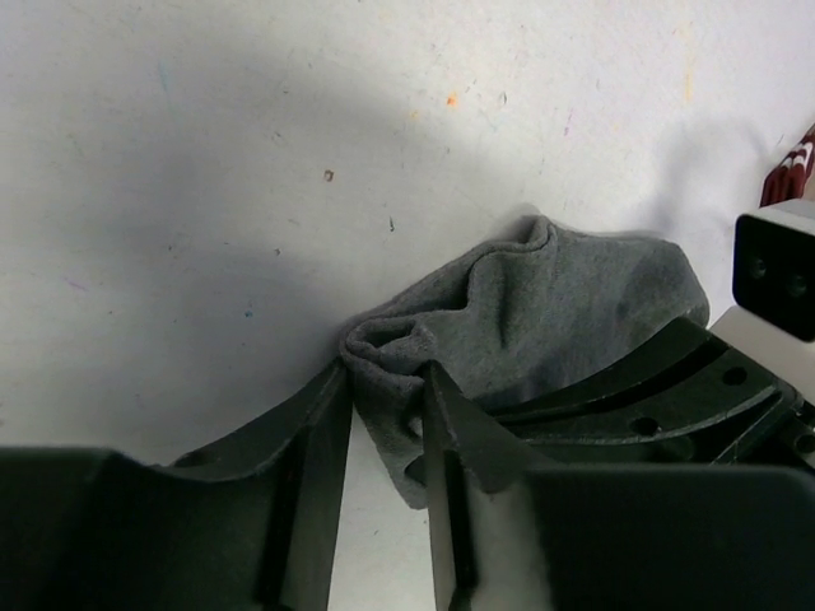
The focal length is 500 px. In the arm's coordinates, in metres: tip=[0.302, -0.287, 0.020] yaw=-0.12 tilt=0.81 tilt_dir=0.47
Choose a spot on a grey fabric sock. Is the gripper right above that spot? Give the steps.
Grey fabric sock: at (525, 317)
Going straight down, the gripper lands at: (385, 367)
Gap right in the image ≈ 0.061 m
Gap up in the image ≈ -0.002 m
Image right, in the arm's axes = (cos(yaw), sin(yaw)) = (cos(-0.12), sin(-0.12)) = (0.993, -0.120)
Image up, in the arm's axes = (-sin(yaw), cos(yaw)) = (0.120, 0.993)
Move = gap right × image right + gap up × image up = 0.061 × (0.993, -0.120) + (-0.002) × (0.120, 0.993) = (0.060, -0.009) m
Goal = tip + move = (0.302, -0.287) + (0.060, -0.009) = (0.362, -0.296) m
Distance to move = √(0.060² + (-0.009)²) = 0.061 m
Lined up (within 0.02 m)? 0.061 ≥ 0.02, so no
